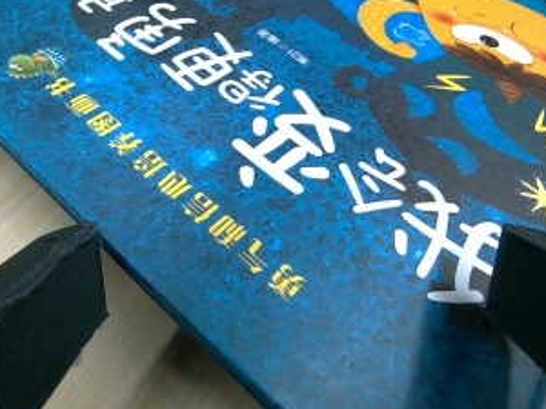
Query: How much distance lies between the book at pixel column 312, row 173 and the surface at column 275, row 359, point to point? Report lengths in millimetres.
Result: 52 mm
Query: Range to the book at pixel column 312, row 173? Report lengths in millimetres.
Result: 113 mm
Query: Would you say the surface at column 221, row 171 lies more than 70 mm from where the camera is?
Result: yep
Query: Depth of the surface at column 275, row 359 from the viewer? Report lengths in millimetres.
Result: 83 mm
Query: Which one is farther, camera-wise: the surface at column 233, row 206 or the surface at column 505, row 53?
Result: the surface at column 505, row 53
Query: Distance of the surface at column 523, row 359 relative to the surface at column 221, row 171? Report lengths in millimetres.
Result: 86 mm
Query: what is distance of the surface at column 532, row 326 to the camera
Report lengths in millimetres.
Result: 81 mm
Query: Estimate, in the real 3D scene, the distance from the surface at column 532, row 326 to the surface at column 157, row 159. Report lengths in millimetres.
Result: 96 mm
